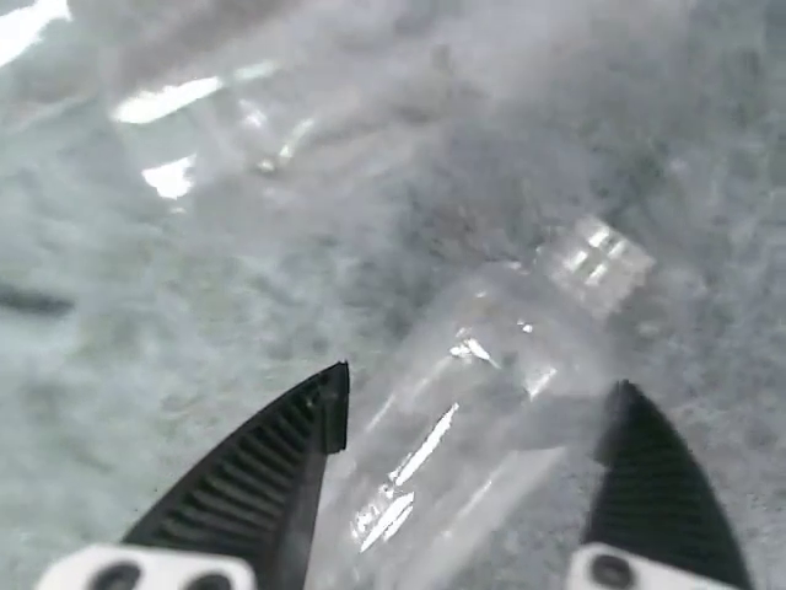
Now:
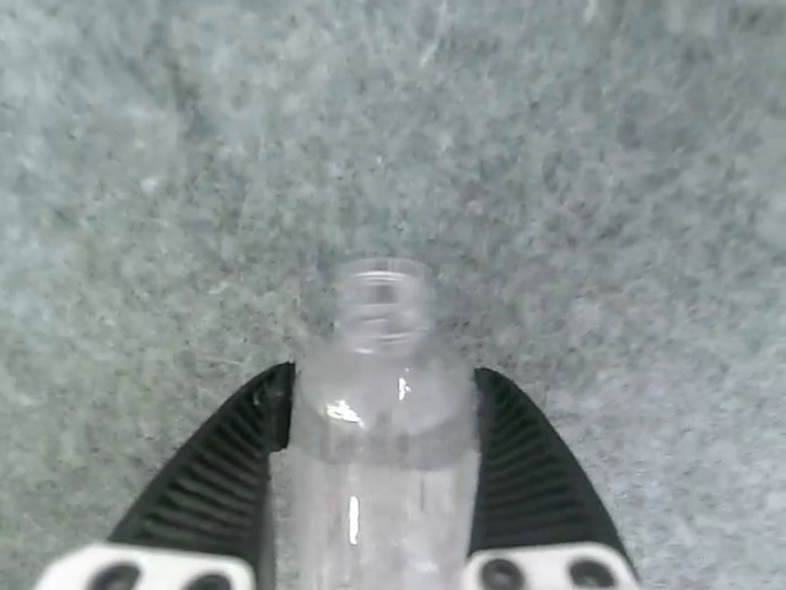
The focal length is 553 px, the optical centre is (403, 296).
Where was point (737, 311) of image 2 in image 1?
out of view
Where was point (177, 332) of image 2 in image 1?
hidden
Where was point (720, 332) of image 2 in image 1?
out of view
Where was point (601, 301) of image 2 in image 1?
out of view
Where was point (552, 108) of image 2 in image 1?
out of view
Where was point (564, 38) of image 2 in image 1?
out of view
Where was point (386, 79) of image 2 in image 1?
out of view
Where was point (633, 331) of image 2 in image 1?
out of view
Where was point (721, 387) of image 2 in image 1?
out of view
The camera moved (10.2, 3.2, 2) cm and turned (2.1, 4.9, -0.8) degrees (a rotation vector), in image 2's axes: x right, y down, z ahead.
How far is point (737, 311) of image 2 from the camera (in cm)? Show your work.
In image 1: out of view, so can't triangulate
Estimated depth ≈ 13.8 cm
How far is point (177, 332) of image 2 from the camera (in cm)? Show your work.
In image 1: hidden, so can't triangulate
Estimated depth ≈ 13.2 cm
